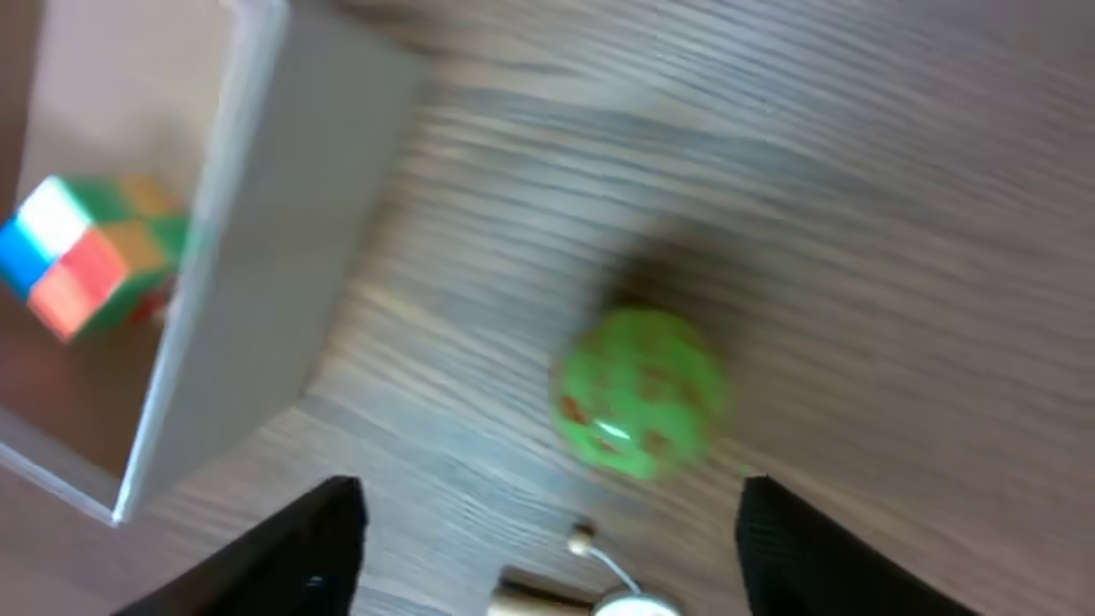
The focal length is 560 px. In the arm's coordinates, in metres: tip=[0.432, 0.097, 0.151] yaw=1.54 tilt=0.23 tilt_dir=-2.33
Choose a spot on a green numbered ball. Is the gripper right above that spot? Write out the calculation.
Green numbered ball: at (644, 396)
Where the gripper would land: (599, 317)
Error right in the image ≈ 0.018 m
Error up in the image ≈ -0.019 m
Image right, in the arm's axes = (cos(yaw), sin(yaw)) = (cos(1.54), sin(1.54)) = (0.031, 1.000)
Image up, in the arm's axes = (-sin(yaw), cos(yaw)) = (-1.000, 0.031)
Move = error right * image right + error up * image up = 0.018 * (0.031, 1.000) + (-0.019) * (-1.000, 0.031) = (0.020, 0.017) m
Target = tip + move = (0.432, 0.097) + (0.020, 0.017) = (0.452, 0.114) m
Distance to move = sqrt(0.020^2 + 0.017^2) = 0.026 m
Lined up (within 0.02 m)? 0.026 >= 0.02, so no
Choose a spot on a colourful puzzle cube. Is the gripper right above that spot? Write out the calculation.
Colourful puzzle cube: at (93, 238)
Where the gripper would land: (599, 317)
Error right in the image ≈ -0.209 m
Error up in the image ≈ 0.023 m
Image right, in the arm's axes = (cos(yaw), sin(yaw)) = (cos(1.54), sin(1.54)) = (0.031, 1.000)
Image up, in the arm's axes = (-sin(yaw), cos(yaw)) = (-1.000, 0.031)
Move = error right * image right + error up * image up = -0.209 * (0.031, 1.000) + 0.023 * (-1.000, 0.031) = (-0.029, -0.208) m
Target = tip + move = (0.432, 0.097) + (-0.029, -0.208) = (0.403, -0.111) m
Distance to move = sqrt((-0.029)^2 + (-0.208)^2) = 0.210 m
Lined up (within 0.02 m)? 0.210 >= 0.02, so no
